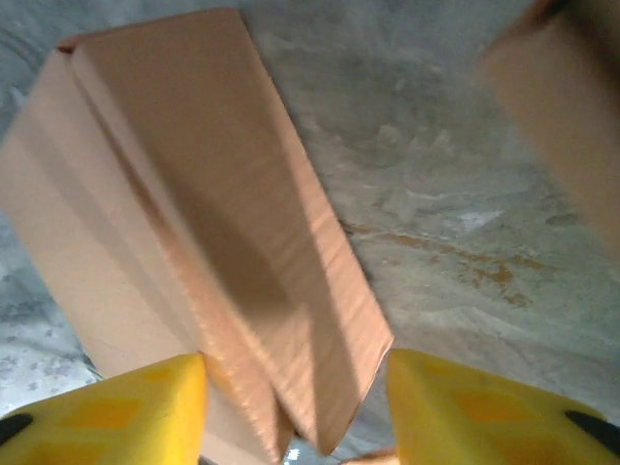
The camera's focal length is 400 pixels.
Is it a move to the right to line the TCP up with the cardboard located at (156, 187)? (yes/no)
No.
Teleop question: on the wrist feed, do I drive up or down to aim at the cardboard located at (156, 187)?
Up.
